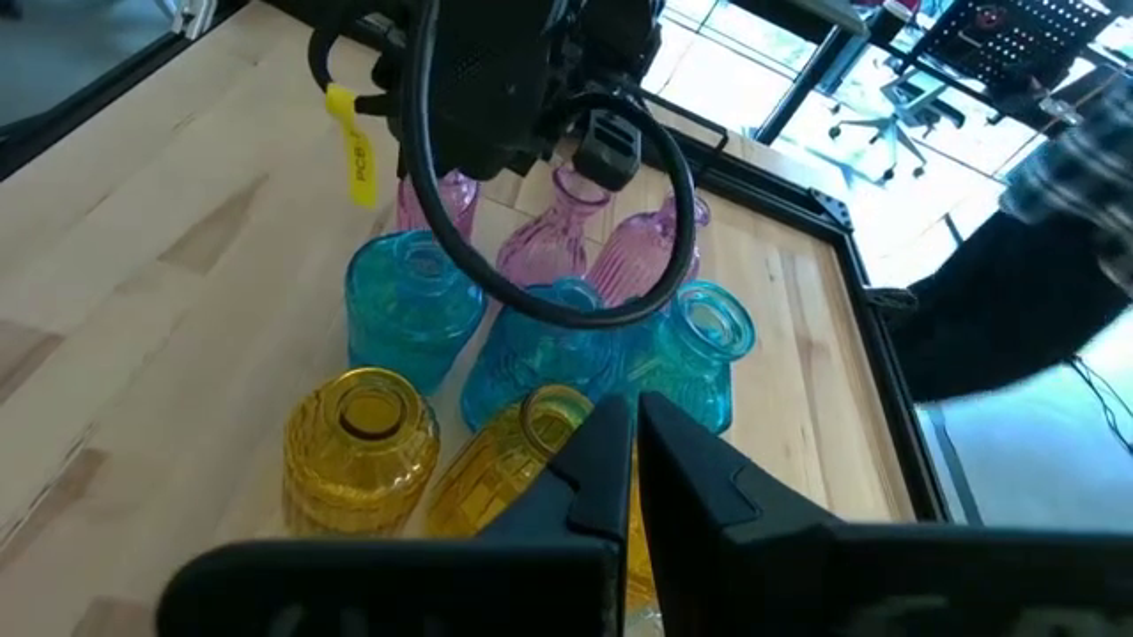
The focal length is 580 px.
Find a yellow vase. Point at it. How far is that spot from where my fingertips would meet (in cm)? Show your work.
Where the fingertips would meet: pixel (632, 419), depth ~ 10.9 cm
Yellow vase: pixel (363, 443), depth ~ 21.3 cm
Ahead = object depth - fingertip depth = 21.3 - 10.9 = 10.4 cm
Right of the fingertips ~ -8.9 cm
Down from the fingertips ~ 2.7 cm
Total distance = sqrt(ahead**2 + right**2 + down**2) = sqrt(10.4**2 + (-8.9)**2 + 2.7**2) = 14.0 cm
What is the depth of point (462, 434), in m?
0.335
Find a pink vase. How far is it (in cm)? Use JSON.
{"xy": [624, 275], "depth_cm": 35.4}
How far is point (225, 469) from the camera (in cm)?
31.1
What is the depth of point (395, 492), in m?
0.230
